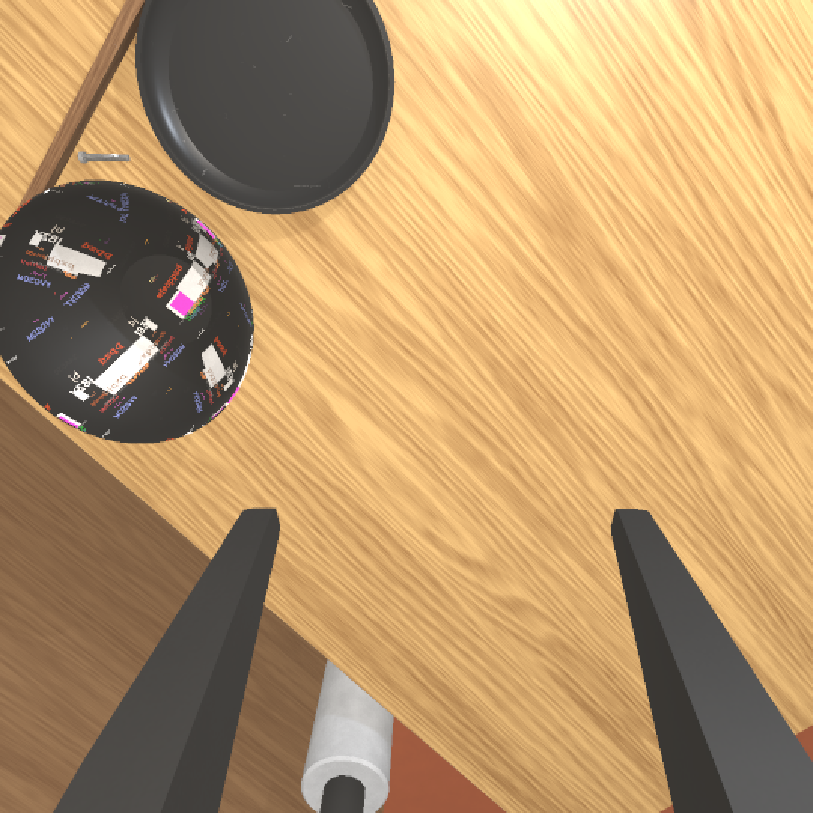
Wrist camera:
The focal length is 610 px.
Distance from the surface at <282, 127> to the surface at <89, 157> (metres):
0.140
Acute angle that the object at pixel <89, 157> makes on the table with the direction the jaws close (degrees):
1
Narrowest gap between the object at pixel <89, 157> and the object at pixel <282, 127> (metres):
0.032
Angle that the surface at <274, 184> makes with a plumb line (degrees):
88
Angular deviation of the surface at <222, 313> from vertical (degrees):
45
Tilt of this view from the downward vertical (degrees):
20
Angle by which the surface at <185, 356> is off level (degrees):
43
